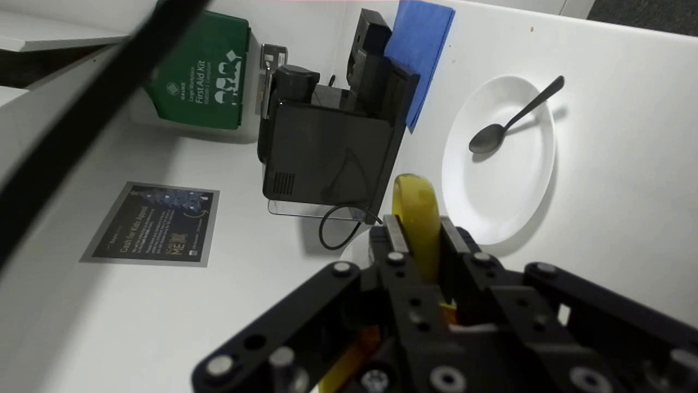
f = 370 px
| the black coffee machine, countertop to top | 23.8 cm. |
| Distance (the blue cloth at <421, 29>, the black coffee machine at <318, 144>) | 27.0 cm. |
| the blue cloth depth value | 65.2 cm. |
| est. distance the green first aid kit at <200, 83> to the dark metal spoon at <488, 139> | 98.6 cm. |
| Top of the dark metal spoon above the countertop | 2.6 cm. |
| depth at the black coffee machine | 66.4 cm. |
